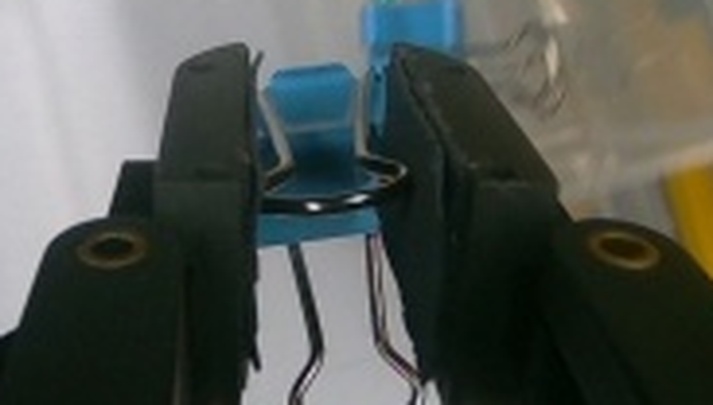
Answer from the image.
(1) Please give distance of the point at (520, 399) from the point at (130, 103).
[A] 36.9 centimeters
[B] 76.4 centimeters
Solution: A
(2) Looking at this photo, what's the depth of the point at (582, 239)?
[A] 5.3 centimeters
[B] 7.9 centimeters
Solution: B
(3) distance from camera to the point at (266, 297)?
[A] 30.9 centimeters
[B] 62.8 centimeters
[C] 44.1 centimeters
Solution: C
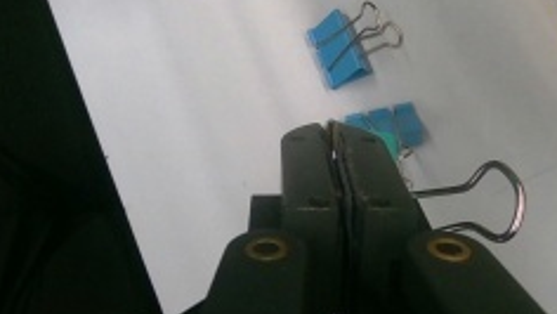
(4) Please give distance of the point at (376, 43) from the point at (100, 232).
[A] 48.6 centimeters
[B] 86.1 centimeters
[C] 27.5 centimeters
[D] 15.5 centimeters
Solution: C
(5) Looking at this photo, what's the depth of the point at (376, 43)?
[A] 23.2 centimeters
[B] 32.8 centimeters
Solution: B
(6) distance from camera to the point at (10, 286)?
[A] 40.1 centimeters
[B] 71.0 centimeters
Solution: A
